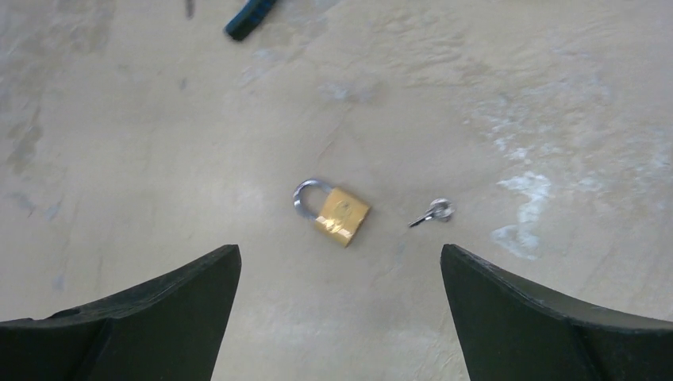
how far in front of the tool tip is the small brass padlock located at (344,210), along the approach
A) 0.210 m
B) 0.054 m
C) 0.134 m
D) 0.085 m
D
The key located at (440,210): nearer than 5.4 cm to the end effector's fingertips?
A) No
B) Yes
A
